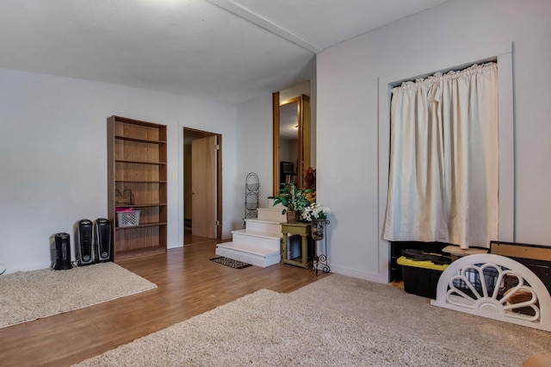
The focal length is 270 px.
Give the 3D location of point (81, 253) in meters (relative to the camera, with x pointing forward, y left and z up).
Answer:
(3.67, 2.63, -0.95)

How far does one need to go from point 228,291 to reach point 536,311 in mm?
2458

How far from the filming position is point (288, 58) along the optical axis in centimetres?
357

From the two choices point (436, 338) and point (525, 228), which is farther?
point (525, 228)

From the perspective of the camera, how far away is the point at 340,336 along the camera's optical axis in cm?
182

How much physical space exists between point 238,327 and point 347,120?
2.45 meters

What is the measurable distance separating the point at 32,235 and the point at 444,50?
17.2ft

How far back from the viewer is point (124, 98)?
4332 millimetres

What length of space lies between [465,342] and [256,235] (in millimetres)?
2809

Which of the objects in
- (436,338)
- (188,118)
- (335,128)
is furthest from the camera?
(188,118)

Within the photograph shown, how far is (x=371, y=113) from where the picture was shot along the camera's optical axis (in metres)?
3.01

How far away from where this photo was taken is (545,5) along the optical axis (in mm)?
2100

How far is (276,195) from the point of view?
5.09 m

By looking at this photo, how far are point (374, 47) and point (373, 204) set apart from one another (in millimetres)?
1727

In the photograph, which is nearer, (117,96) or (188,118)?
(117,96)

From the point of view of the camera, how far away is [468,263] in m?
2.12

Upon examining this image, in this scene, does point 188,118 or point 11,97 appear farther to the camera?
point 188,118

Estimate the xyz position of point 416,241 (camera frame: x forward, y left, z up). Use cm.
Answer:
(284, -147, -61)

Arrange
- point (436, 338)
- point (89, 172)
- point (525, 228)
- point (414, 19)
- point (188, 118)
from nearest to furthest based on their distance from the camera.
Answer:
point (436, 338), point (525, 228), point (414, 19), point (89, 172), point (188, 118)

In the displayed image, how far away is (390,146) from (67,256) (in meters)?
4.22

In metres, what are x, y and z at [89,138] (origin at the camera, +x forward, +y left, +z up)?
(4.00, 2.73, 0.67)

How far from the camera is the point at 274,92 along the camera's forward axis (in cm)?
502

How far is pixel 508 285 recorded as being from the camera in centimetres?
215
